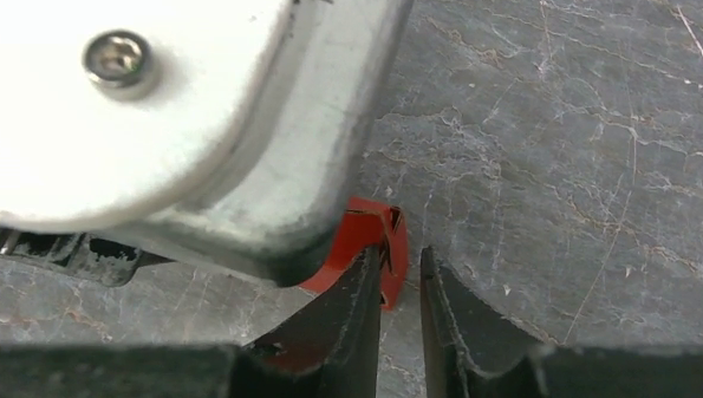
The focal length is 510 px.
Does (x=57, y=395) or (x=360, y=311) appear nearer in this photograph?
(x=57, y=395)

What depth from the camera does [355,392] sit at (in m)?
0.081

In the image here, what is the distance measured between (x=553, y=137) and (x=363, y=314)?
19.3cm

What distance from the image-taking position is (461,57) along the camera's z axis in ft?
0.896

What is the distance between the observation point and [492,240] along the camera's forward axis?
9.34 inches

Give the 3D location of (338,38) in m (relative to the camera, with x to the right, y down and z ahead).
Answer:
(-0.001, -0.016, 0.052)

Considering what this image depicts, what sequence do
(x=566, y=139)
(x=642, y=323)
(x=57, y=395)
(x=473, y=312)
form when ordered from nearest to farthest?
(x=57, y=395) < (x=473, y=312) < (x=642, y=323) < (x=566, y=139)

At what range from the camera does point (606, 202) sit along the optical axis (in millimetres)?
236

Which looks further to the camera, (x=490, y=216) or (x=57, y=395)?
(x=490, y=216)

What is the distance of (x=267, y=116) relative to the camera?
49 mm

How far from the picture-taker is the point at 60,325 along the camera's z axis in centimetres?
25.0

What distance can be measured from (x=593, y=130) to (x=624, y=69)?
42 mm

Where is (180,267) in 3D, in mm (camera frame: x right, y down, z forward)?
(-80, 32, 251)

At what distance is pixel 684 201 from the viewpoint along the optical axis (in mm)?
232

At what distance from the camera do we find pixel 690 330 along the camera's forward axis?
212 millimetres

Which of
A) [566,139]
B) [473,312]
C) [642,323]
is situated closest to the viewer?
[473,312]

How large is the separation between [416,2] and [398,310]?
6.81 inches

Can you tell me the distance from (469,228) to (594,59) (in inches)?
4.69

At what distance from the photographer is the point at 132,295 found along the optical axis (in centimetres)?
25.0

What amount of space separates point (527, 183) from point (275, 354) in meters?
0.198

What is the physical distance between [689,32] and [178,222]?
1.018 feet

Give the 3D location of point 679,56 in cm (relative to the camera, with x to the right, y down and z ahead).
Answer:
(17.8, -7.8, 25.8)

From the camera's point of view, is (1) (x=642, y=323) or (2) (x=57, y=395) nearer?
(2) (x=57, y=395)
